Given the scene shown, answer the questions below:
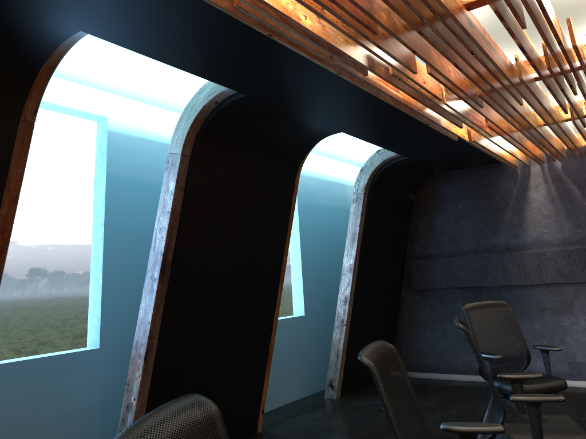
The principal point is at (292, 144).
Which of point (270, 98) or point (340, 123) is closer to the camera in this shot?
point (270, 98)

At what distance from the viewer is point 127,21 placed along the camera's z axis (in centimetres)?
288

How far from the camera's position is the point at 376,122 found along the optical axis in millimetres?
5077

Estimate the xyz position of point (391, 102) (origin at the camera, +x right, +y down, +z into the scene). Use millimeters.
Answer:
(821, -347, 4172)

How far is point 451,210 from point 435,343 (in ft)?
6.64

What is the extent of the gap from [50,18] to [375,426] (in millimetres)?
4983

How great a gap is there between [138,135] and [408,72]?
10.3 feet

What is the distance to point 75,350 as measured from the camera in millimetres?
4554

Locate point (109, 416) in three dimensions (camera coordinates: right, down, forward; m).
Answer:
(-1.66, 2.47, 4.55)

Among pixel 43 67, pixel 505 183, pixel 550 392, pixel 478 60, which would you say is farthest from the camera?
pixel 505 183

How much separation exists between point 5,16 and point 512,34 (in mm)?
2926

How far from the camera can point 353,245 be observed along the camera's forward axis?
687 centimetres

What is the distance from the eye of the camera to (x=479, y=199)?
24.9ft

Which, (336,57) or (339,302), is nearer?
(336,57)

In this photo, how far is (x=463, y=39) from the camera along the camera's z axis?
10.3ft

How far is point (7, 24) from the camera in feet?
9.24

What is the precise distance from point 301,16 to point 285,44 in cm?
25

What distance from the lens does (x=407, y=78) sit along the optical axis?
3.79 m

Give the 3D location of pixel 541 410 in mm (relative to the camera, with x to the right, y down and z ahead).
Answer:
(2735, 2927, 5520)

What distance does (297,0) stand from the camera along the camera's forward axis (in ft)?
8.40

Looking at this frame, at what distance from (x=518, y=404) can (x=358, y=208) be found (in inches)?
143

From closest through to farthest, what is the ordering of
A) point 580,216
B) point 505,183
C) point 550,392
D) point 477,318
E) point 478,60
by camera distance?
1. point 478,60
2. point 550,392
3. point 477,318
4. point 580,216
5. point 505,183

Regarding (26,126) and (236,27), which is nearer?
(236,27)
